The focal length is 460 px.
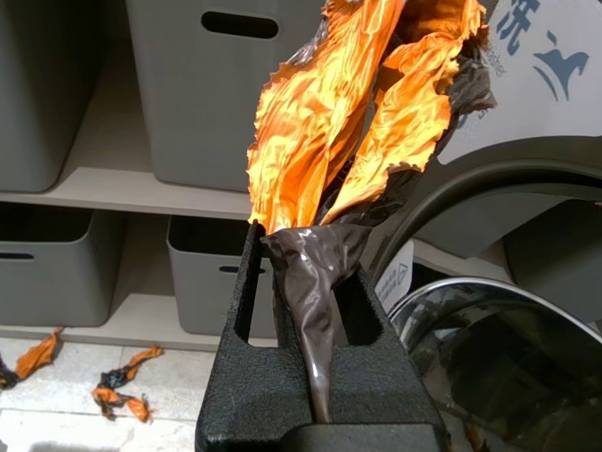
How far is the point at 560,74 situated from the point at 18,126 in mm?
540

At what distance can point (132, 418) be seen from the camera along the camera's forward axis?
2.842 ft

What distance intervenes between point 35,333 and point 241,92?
726 mm

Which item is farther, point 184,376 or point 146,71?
point 184,376

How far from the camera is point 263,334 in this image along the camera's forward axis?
921 mm

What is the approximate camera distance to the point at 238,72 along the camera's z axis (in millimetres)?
510

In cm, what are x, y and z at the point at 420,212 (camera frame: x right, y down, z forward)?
(10.1, -1.1, 41.2)

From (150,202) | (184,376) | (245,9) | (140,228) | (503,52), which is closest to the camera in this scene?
(503,52)

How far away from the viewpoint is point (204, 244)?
33.68 inches

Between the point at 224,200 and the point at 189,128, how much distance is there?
131mm

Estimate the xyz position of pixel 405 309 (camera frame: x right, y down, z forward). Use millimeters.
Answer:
(89, 73, 414)

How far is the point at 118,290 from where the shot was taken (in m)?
0.99

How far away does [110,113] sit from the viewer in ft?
2.45

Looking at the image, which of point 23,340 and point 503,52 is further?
point 23,340

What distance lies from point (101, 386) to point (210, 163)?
0.56 m

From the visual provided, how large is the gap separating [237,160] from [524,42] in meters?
0.40

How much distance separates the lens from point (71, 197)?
0.62 metres

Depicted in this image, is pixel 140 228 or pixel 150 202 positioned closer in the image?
pixel 150 202

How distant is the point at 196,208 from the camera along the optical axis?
64.8 centimetres

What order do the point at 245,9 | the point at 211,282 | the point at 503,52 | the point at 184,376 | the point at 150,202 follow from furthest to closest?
the point at 184,376 > the point at 211,282 > the point at 150,202 > the point at 245,9 > the point at 503,52

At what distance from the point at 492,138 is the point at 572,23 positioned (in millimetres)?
83

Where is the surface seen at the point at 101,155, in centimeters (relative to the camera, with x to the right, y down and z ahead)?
(-31.4, -11.0, 68.4)

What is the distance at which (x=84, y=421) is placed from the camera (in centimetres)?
84.4
